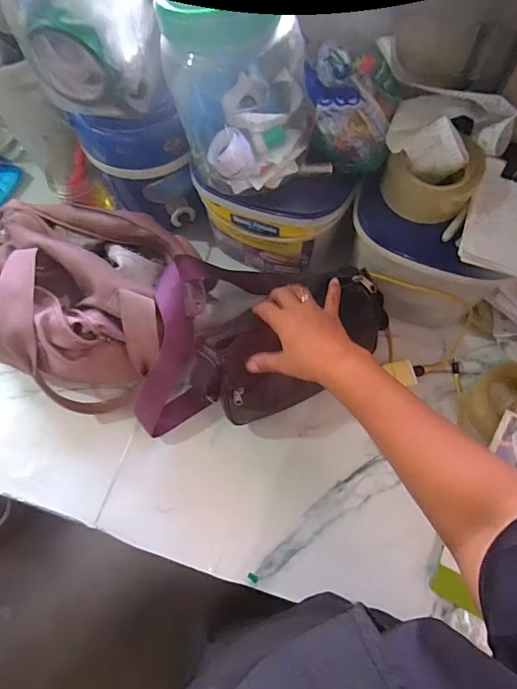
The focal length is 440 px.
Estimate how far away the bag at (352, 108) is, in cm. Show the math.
Edges: (348, 48), (348, 173)
True size ≈ 14.4 cm
Size in the image = 173 − 48 = 125 px
Depth = focal length × true size ÷ size in the image = 440 × 14.4 ÷ 125 = 50.7 cm
